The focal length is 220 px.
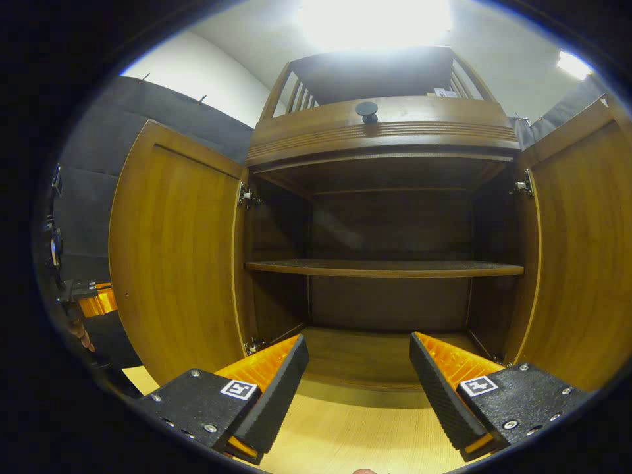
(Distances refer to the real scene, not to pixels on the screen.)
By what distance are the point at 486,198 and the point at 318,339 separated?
0.684 metres

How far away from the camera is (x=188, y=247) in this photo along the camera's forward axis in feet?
1.008

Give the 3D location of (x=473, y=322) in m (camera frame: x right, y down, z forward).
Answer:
(0.455, 0.297, 0.450)

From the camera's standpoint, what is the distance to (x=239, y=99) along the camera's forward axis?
4.218 ft

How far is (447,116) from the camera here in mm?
268

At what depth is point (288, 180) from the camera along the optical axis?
0.508 meters

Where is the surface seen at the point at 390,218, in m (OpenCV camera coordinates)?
(0.237, -0.070, 0.640)

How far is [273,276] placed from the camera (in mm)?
528

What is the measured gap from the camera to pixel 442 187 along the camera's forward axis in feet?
1.690

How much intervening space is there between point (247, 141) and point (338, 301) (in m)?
1.362

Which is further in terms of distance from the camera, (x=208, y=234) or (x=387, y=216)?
(x=387, y=216)

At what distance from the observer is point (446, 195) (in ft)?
1.850

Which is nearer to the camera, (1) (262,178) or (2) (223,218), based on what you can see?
(2) (223,218)

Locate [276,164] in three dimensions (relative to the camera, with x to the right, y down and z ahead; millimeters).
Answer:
(-85, -164, 403)

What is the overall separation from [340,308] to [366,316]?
10.1cm

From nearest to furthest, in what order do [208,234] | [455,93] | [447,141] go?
[447,141] → [208,234] → [455,93]

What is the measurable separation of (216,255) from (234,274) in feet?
0.186

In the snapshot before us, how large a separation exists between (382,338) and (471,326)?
29.3 cm

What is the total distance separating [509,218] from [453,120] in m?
0.239

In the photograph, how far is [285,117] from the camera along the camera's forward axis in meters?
0.411

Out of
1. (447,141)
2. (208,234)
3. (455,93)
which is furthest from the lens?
(455,93)

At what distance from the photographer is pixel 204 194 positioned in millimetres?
333

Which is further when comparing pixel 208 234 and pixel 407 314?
pixel 407 314
